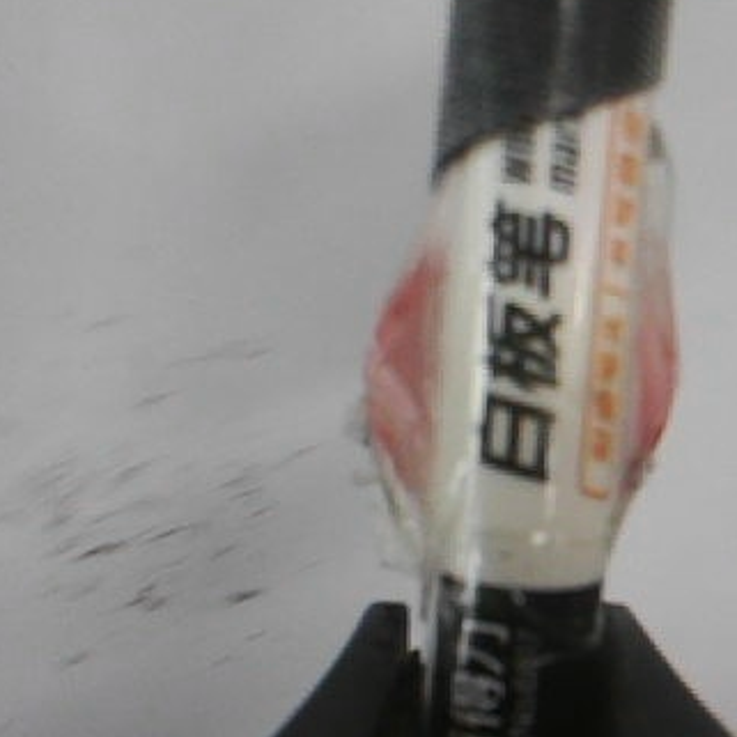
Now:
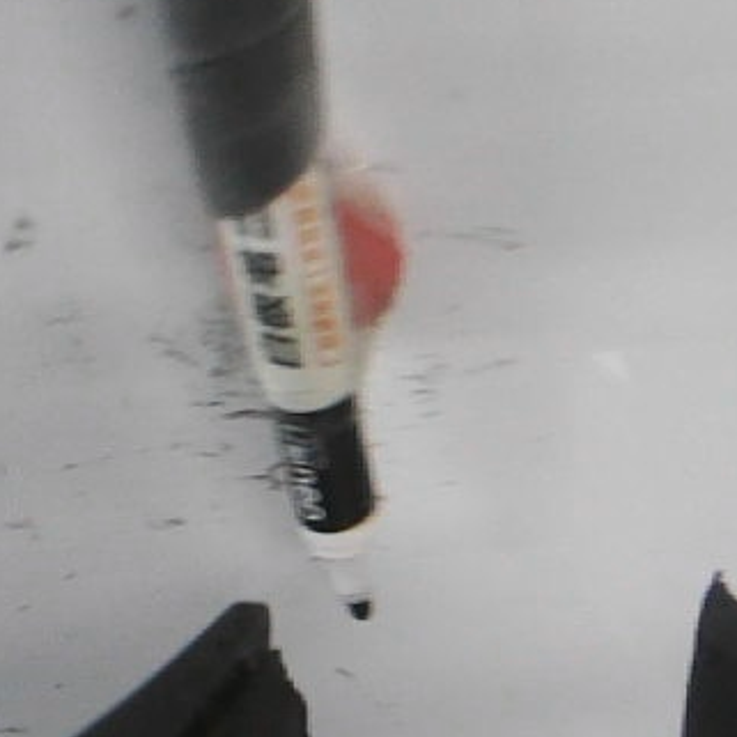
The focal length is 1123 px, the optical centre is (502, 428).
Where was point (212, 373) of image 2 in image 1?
[44, 525]
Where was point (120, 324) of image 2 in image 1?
out of view
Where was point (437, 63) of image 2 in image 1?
[132, 211]
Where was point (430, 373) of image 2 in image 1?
[242, 475]
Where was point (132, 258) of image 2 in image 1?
out of view
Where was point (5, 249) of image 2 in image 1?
out of view
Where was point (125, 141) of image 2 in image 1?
out of view
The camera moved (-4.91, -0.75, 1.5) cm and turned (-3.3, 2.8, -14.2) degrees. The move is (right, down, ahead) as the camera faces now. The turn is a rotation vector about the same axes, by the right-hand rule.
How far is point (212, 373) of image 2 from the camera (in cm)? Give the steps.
Same point in image 1: (44, 525)
Lens distortion: small
With the camera's turn undone = (44, 525) rotated by (3.3, -2.8, 14.2) degrees = (-23, 338)
Disparity in x = -23 - 212 = -235 px
Pixels from centre = -23 - 502 = -525 px
Depth = (focal length * move right - pixels from centre * move ahead) / disparity = (1123 * (-4.91) - (-525) * 1.5) / (-235) = (-5513.93 - (-787.5)) / (-235) = -4726.43 / (-235) = 20.1 cm
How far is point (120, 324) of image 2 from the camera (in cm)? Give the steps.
Same point in image 1: out of view, so can't triangulate
Depth by eye ≈ 19.6 cm
